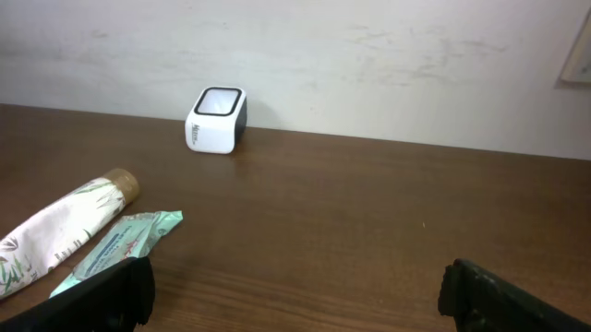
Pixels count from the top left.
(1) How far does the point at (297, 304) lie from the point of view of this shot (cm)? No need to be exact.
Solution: approx. 28 cm
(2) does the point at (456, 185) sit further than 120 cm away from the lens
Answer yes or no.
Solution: no
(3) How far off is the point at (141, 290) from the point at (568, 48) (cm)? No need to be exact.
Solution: approx. 67 cm
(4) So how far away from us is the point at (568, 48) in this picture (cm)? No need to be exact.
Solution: approx. 48 cm
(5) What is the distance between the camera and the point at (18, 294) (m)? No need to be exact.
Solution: approx. 0.28 m
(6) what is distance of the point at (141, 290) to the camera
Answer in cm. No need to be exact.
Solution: approx. 9 cm
